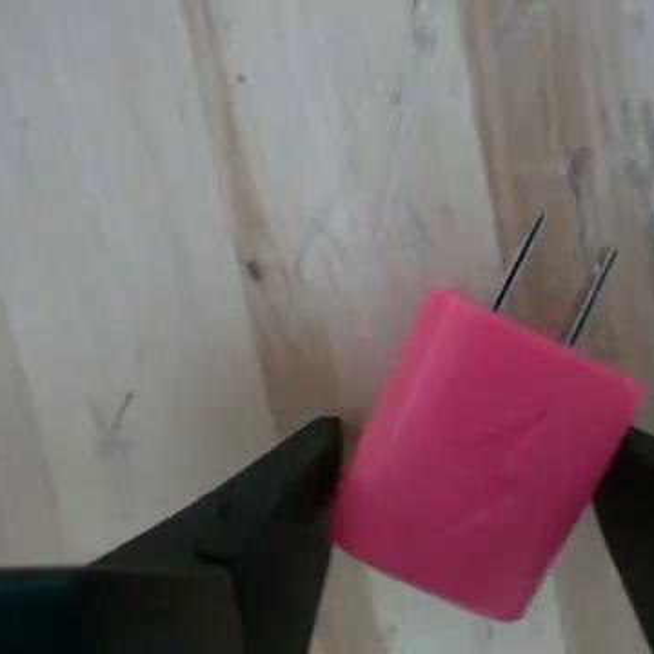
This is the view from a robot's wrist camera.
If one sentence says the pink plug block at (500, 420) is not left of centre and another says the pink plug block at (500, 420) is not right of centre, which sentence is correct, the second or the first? the first
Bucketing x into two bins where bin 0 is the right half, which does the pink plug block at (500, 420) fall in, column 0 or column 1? column 0
